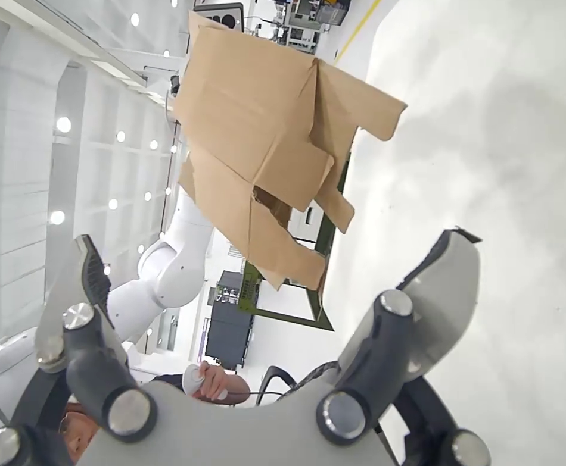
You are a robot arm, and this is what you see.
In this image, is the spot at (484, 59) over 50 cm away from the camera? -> no
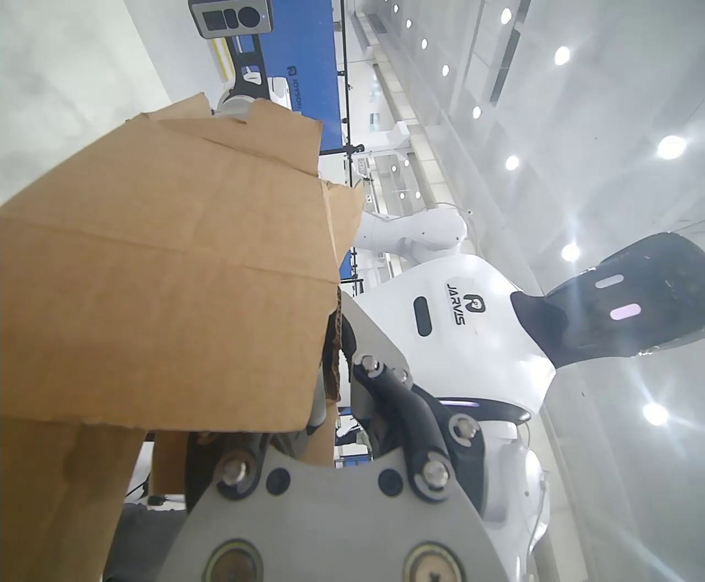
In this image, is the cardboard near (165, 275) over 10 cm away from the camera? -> no
